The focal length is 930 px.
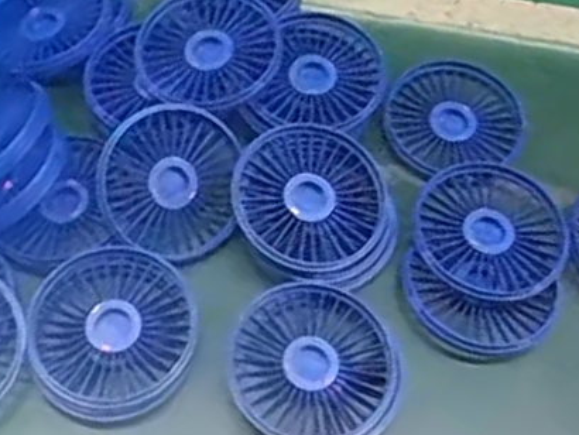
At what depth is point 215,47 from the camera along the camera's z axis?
0.565 m

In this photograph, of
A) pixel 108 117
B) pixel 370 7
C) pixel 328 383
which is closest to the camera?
pixel 328 383

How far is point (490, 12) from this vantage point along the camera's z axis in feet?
2.112

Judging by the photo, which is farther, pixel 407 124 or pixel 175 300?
pixel 407 124

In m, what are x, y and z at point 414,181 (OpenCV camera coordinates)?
(0.077, -0.022, 0.575)

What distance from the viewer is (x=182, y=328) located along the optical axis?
1.663 feet

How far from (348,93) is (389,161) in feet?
0.161

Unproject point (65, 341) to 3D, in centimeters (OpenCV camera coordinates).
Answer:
(-12.0, 6.6, 50.2)

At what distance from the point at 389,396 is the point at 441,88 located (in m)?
0.210

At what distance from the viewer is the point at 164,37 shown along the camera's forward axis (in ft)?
1.866

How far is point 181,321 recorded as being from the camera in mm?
507

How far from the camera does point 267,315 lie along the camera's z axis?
0.510 m

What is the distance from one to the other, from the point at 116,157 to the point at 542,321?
0.258 meters

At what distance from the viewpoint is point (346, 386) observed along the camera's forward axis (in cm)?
50.4

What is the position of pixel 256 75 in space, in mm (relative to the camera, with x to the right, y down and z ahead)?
(-20, -85, 557)

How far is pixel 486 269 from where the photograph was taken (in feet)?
1.762

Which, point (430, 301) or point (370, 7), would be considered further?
point (370, 7)

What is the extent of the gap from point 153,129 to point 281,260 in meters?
0.110

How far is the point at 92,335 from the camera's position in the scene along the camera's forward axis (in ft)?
1.629

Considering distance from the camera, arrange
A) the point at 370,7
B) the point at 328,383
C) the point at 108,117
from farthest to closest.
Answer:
the point at 370,7
the point at 108,117
the point at 328,383

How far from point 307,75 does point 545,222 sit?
0.551 ft

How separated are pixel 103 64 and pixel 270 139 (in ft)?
0.376

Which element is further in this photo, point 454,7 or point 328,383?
point 454,7
